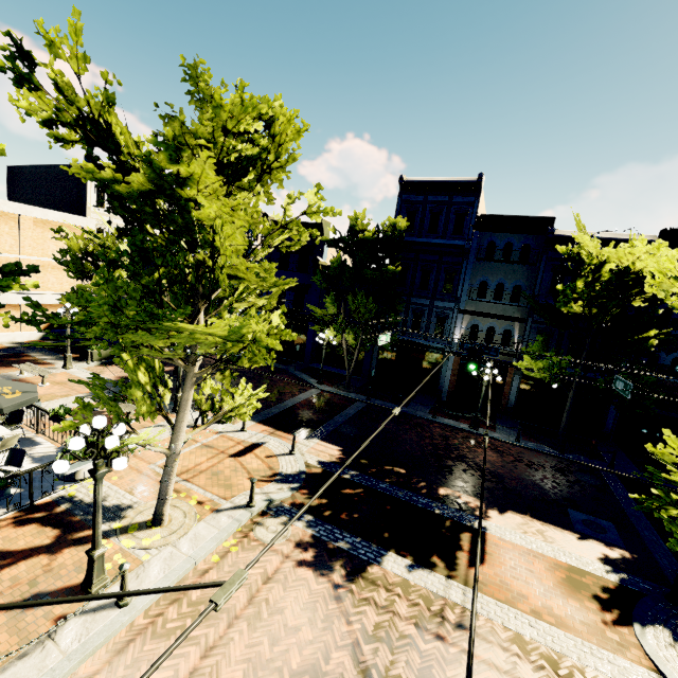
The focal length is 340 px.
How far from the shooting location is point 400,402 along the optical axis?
1997cm

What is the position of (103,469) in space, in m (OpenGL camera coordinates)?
(-4.55, -2.53, -6.55)

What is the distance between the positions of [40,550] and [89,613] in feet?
7.78

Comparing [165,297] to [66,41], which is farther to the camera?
[165,297]

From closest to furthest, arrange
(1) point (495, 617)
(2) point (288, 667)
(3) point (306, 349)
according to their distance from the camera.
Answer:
(2) point (288, 667) → (1) point (495, 617) → (3) point (306, 349)

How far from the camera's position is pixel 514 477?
14.1 m

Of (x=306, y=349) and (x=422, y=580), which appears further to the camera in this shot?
(x=306, y=349)

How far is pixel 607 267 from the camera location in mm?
13742

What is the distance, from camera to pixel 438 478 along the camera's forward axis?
13.2 metres

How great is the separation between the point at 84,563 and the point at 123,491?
2528 mm

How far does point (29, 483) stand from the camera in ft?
28.7

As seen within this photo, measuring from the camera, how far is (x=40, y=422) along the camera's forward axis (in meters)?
12.1

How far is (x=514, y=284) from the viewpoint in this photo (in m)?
21.0

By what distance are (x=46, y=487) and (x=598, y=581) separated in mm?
15429

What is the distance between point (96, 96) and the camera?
4949 mm

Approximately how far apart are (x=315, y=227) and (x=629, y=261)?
1895 cm

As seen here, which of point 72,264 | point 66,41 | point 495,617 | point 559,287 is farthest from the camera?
point 72,264

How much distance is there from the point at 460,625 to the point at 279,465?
7258mm

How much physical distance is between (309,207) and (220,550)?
8.48 meters

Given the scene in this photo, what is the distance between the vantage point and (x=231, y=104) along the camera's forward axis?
4766 millimetres

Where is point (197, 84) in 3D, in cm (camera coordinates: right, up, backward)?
(-229, 412, -548)

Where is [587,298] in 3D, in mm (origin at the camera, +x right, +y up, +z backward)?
(10946, 1797, -14938)

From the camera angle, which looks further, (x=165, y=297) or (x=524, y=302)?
(x=524, y=302)
